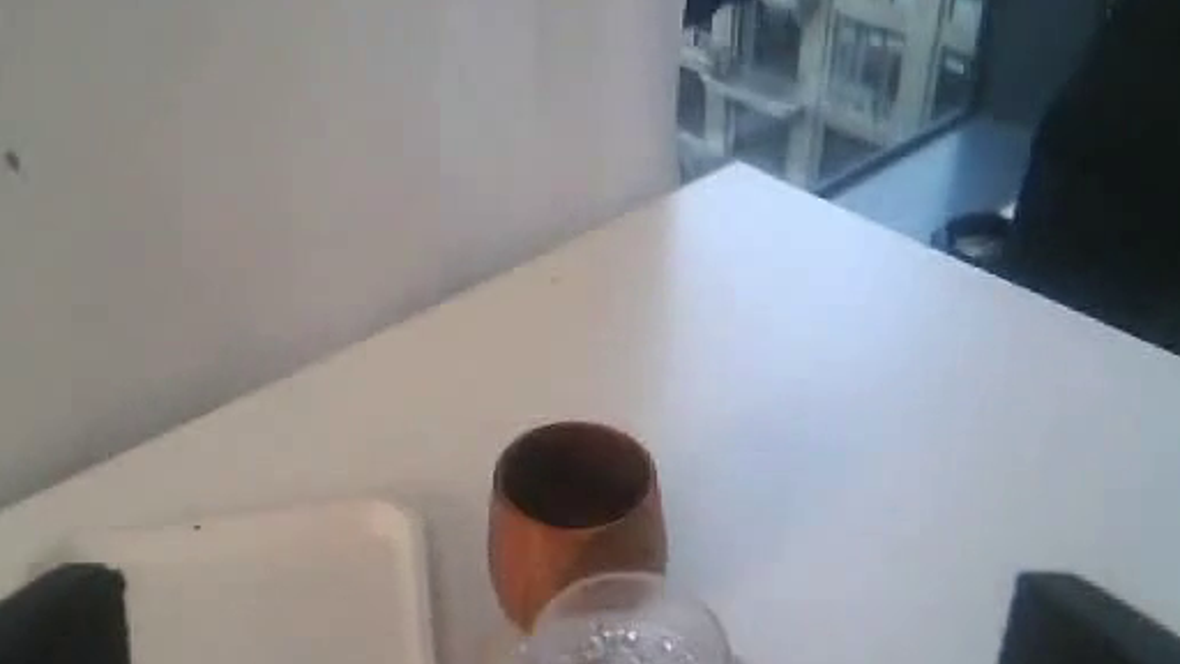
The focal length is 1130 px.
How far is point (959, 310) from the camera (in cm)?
68.2
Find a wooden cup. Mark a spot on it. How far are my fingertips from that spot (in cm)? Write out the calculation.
Where the fingertips would meet: at (562, 629), depth ≈ 12.0 cm
Wooden cup: at (575, 506), depth ≈ 49.7 cm
Forward = object depth - fingertip depth = 49.7 - 12.0 = 37.7 cm
Right of the fingertips ≈ 1.1 cm
Down from the fingertips ≈ 4.7 cm
Total distance = sqrt(forward^2 + right^2 + down^2) = sqrt(37.7^2 + 1.1^2 + 4.7^2) = 38.0 cm
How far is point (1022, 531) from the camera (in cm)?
52.9
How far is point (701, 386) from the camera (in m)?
0.632
